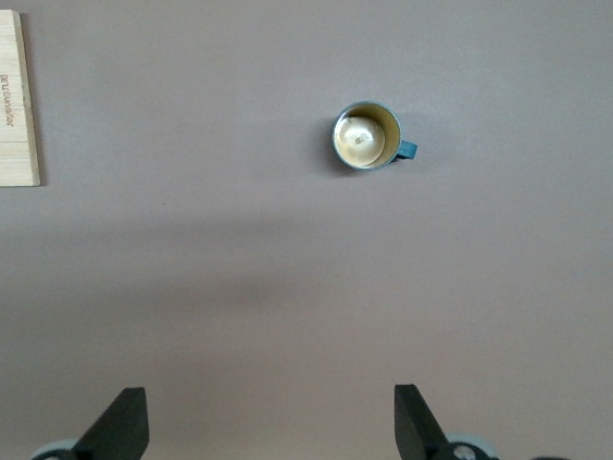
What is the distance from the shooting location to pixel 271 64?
58.7 cm

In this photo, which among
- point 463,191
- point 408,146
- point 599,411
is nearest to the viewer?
point 408,146

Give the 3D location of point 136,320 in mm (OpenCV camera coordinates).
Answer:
(-266, 141, 650)

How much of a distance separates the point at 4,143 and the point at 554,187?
2.580ft

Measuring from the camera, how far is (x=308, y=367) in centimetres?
65.2

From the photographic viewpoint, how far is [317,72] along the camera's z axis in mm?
586

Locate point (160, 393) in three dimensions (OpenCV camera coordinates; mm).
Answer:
(-236, 264, 668)

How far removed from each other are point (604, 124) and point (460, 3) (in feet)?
0.85

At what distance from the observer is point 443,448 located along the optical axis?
0.348 ft

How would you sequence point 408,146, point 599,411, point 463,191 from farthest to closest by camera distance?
point 599,411 > point 463,191 > point 408,146

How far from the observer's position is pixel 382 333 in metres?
0.64

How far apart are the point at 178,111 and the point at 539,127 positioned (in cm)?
50.7

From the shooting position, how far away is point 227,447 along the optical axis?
26.72 inches

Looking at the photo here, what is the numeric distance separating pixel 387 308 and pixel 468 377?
0.17m

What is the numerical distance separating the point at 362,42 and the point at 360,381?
497mm

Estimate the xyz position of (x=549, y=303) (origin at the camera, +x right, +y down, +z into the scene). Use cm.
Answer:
(36.1, 11.0, 62.4)

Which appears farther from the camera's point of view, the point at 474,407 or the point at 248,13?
the point at 474,407

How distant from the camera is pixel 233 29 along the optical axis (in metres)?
0.58

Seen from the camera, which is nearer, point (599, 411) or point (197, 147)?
point (197, 147)

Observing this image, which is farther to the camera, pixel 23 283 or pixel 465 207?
pixel 23 283

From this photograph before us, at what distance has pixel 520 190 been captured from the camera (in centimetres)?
60.1

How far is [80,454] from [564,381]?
0.72 meters

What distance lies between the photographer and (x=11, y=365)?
2.196 ft
